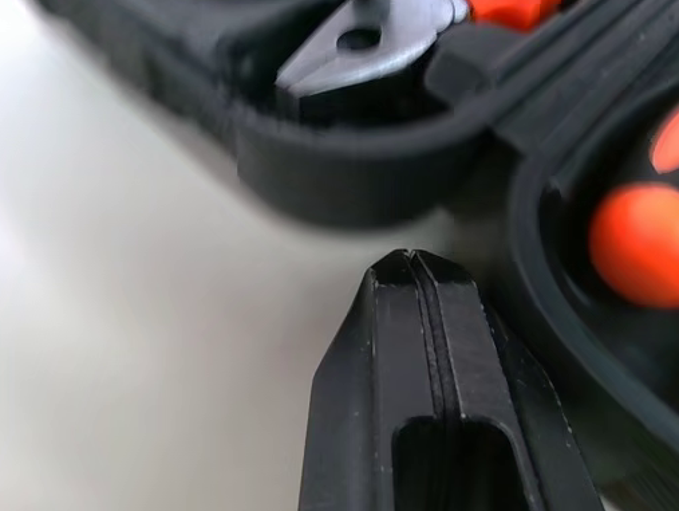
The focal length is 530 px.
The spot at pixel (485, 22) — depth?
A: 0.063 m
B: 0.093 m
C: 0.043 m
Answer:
B
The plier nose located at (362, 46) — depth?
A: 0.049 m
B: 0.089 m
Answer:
B
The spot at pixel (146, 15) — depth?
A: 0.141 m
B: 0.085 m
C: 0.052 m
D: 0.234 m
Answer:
B
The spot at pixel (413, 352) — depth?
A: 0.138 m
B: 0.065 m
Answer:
B
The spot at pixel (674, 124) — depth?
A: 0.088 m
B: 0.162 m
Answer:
A
